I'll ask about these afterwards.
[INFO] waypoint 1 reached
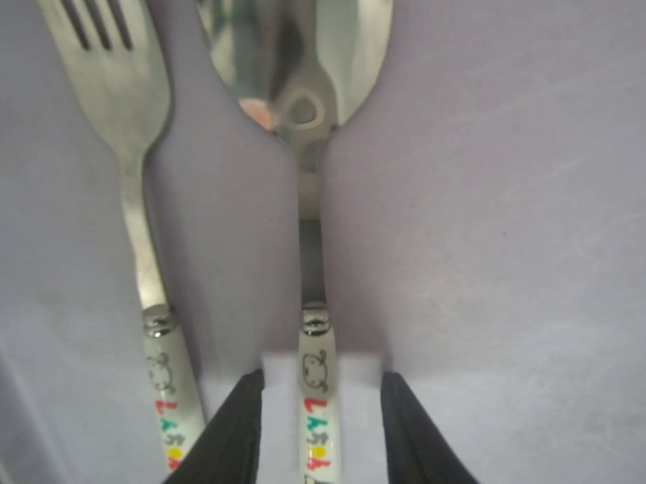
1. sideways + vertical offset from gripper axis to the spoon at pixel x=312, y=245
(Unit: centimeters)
Left 0.2 cm, up 4.9 cm.
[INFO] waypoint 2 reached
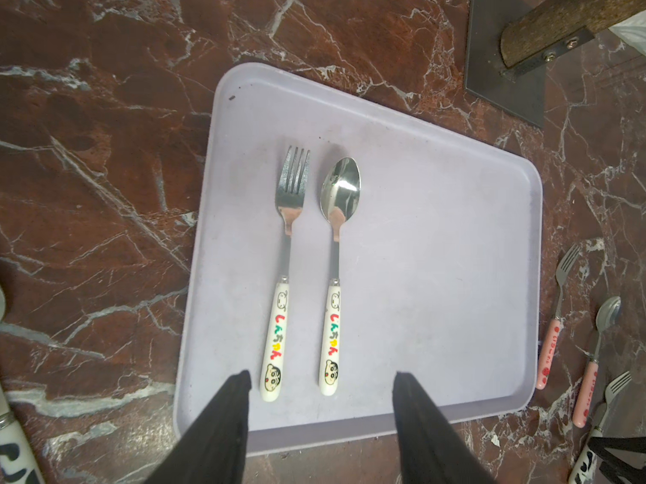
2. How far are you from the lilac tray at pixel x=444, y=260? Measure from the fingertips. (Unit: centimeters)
Around 23.8 cm.
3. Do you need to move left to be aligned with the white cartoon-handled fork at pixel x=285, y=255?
Yes.
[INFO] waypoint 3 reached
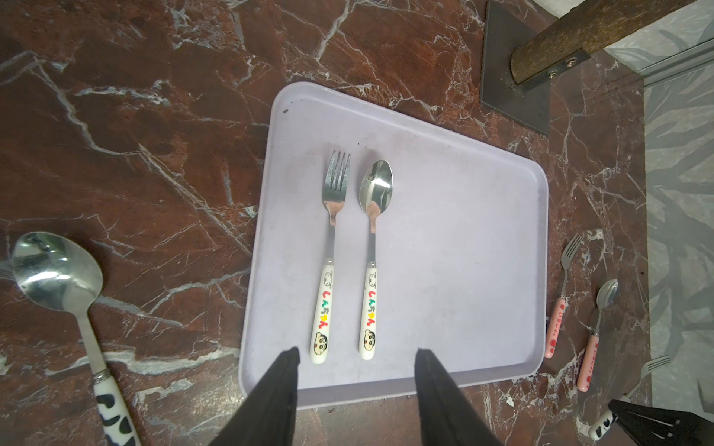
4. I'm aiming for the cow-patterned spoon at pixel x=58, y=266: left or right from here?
Left.
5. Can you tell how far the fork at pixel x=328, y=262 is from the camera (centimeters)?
Around 23.2 cm.
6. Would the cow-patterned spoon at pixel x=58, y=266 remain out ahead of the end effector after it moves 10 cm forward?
No.
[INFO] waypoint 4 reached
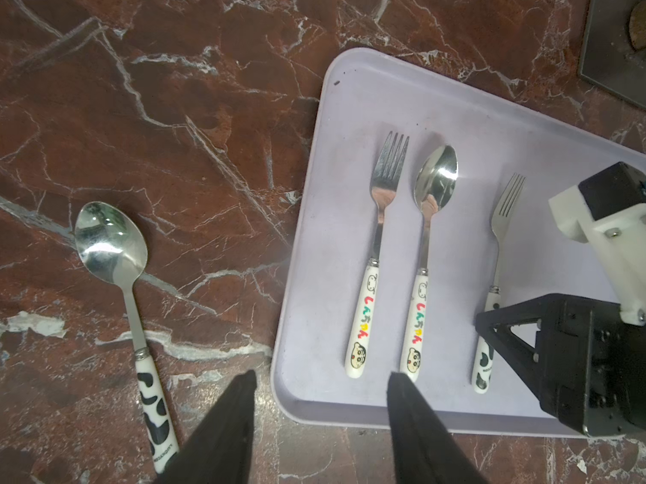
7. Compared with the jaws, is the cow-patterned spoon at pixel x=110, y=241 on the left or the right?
Left.
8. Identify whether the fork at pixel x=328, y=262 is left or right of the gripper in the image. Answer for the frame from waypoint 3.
Left.
